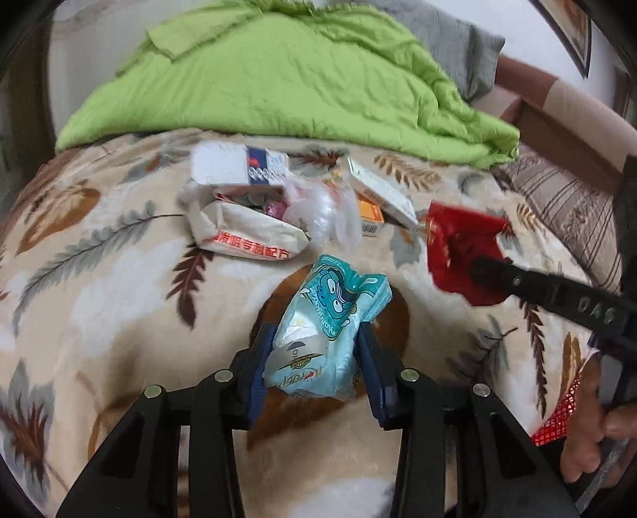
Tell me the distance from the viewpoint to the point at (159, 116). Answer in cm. 33.7 centimetres
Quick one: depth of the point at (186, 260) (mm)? 190 millimetres
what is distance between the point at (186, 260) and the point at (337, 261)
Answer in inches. 5.2 inches
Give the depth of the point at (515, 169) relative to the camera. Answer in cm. 52.3 centimetres
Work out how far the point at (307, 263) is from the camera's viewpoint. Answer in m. 0.218 metres
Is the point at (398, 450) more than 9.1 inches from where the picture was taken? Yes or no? No
